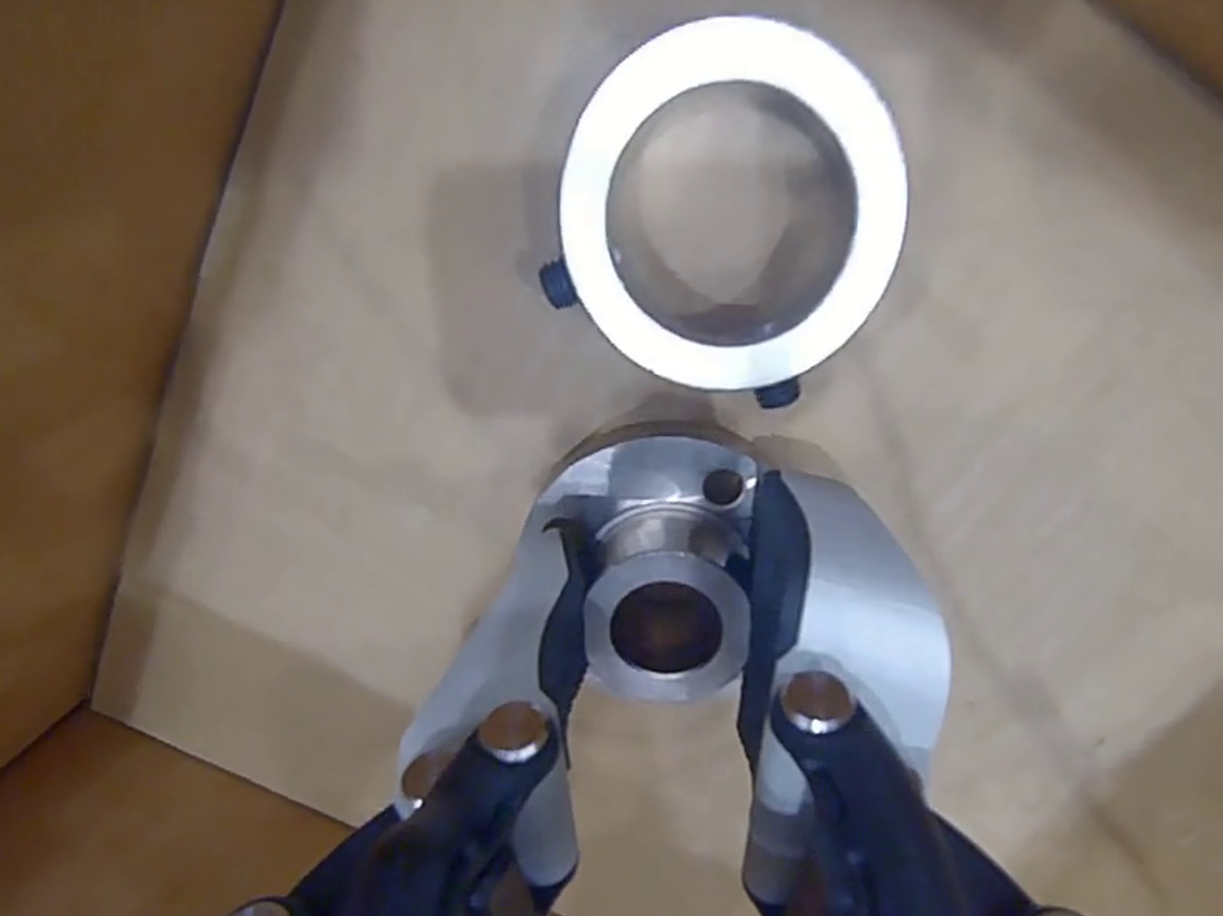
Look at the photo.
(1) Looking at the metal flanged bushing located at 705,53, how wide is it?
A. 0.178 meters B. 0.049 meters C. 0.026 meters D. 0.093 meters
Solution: B
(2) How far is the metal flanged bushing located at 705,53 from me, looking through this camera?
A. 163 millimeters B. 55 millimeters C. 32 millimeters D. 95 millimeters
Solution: D
